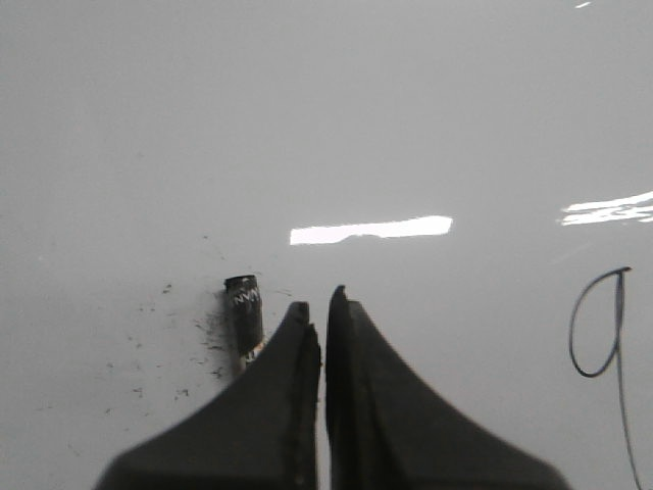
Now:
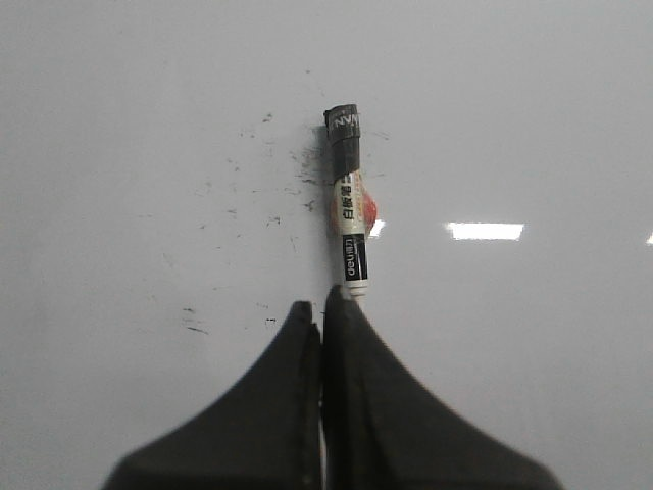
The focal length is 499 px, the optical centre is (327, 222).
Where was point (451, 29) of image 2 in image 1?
[341, 182]
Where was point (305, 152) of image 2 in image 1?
[209, 319]
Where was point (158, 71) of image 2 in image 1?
[45, 253]
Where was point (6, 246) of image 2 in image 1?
out of view
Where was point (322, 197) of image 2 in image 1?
[230, 362]
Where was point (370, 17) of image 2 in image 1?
[263, 177]
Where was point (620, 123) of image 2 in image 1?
[501, 259]
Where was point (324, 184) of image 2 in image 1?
[231, 348]
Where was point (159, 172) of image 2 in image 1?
[55, 359]
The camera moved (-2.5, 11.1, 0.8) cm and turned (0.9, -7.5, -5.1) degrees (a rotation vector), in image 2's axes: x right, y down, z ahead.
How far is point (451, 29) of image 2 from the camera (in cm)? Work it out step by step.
In image 1: (341, 182)
Lens distortion: small
Without the rotation = (341, 182) rotated by (-0.9, 7.5, 5.1) degrees = (410, 194)
Shift in y = 194 - 29 = 165 px
Pixels from centre = 194 - 222 = -28 px
Depth = (focal length × move down - pixels from centre × move ahead) / shift = (499 × 11.1 - (-28) × 0.8) / 165 = (5538.9 - (-22.4)) / 165 = 5561.3 / 165 = 33.7 cm
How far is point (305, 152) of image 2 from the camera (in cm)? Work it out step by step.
In image 1: (209, 319)
Lens distortion: small
Without the rotation = (209, 319) rotated by (-0.9, 7.5, 5.1) degrees = (268, 317)
Shift in y = 317 - 152 = 165 px
Pixels from centre = 317 - 222 = 95 px
Depth = (focal length × move down - pixels from centre × move ahead) / shift = (499 × 11.1 - 95 × 0.8) / 165 = (5538.9 - 76) / 165 = 5462.9 / 165 = 33.1 cm
